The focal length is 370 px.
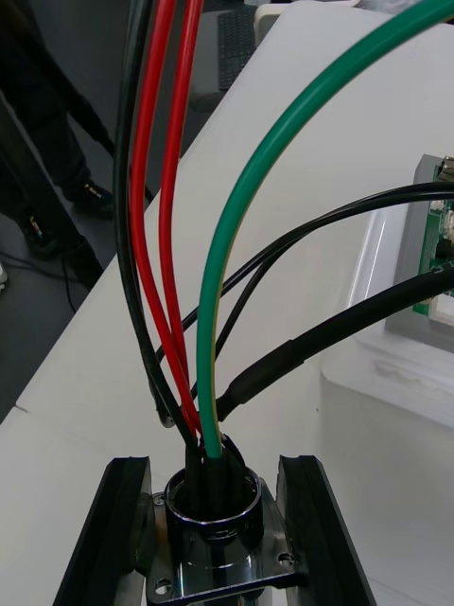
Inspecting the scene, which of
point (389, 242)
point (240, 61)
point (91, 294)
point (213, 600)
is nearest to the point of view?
point (213, 600)

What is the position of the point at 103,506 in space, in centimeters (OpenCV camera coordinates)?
(-2.6, 4.4, 7.9)

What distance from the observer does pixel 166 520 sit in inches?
3.50

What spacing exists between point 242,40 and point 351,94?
2.429 ft

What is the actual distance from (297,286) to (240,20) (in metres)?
1.16

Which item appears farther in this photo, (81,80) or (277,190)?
(81,80)

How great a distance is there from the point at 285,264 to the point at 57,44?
7.361 feet

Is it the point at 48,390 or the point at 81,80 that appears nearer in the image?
the point at 48,390

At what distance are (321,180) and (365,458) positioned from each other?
0.33 m

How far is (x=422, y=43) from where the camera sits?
2.074 feet

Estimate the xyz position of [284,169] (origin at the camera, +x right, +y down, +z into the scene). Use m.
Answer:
(0.079, -0.172, 0.483)

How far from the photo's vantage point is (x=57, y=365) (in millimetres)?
358

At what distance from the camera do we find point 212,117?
54.6 cm

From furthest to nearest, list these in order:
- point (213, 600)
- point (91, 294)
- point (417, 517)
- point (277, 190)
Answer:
point (277, 190)
point (91, 294)
point (417, 517)
point (213, 600)

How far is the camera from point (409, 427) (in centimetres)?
32.0

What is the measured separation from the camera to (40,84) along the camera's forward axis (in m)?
0.79

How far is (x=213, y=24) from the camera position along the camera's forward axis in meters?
1.15

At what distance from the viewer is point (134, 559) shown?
73 millimetres

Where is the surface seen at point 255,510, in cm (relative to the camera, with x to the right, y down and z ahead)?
(0.8, 4.9, 8.7)

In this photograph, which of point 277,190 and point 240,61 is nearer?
point 277,190

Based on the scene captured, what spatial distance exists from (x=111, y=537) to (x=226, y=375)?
0.914ft

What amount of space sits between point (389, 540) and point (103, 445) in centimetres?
24.1

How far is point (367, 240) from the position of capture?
343 mm
